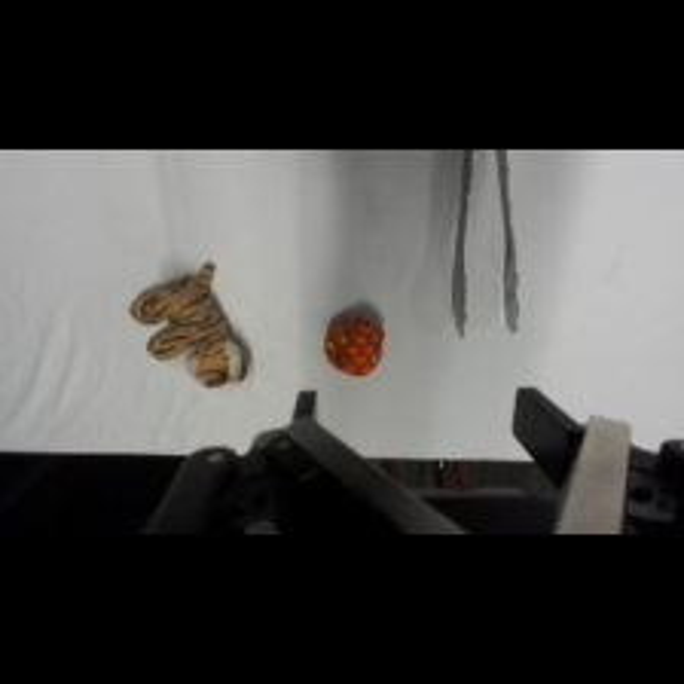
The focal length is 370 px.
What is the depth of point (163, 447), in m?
0.505
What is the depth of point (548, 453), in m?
0.126
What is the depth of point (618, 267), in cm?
39.8
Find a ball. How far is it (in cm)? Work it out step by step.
Location: (352, 343)
Endpoints: (325, 346), (380, 346)
Apparent size = 380 - 325 = 55 px
True size ≈ 6.0 cm
Distance from the camera = focal length * true size / apparent size = 370 * 6.0 / 55 = 40.4 cm
